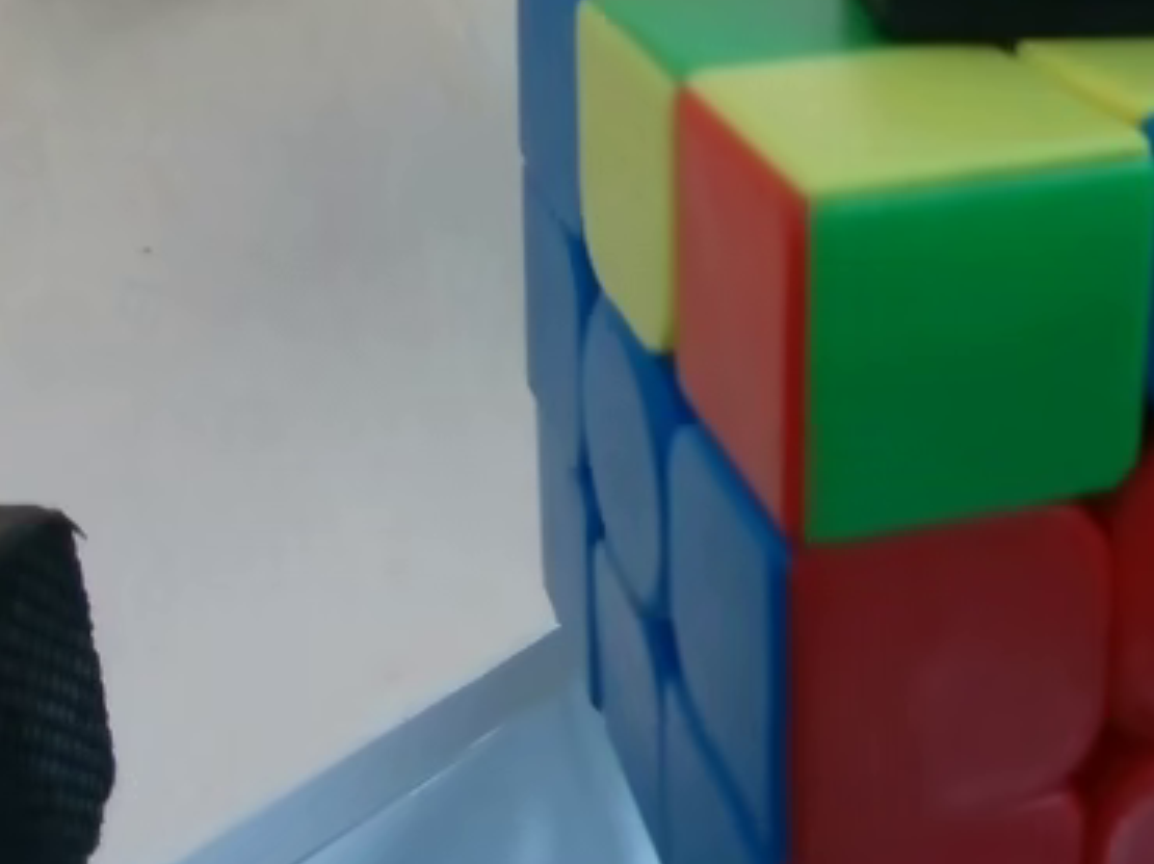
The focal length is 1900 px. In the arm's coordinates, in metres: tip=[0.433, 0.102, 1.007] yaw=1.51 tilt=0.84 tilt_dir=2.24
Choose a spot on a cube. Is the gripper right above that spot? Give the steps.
Cube: pixel (1124, 519)
Where the gripper would land: (878, 621)
Offset right in the picture ≈ 0.000 m
Offset up in the picture ≈ 0.007 m
Picture right, in the arm's axes = (cos(yaw), sin(yaw)) = (cos(1.51), sin(1.51)) = (0.061, 0.998)
Picture up, in the arm's axes = (-sin(yaw), cos(yaw)) = (-0.998, 0.061)
Move = offset right × picture right + offset up × picture up = 0.000 × (0.061, 0.998) + 0.007 × (-0.998, 0.061) = (-0.007, 0.000) m
Target = tip + move = (0.433, 0.102) + (-0.007, 0.000) = (0.426, 0.102) m
Length of the move = √((-0.007)² + 0.000²) = 0.007 m
Lined up (within 0.02 m)? 0.007 < 0.02, so yes
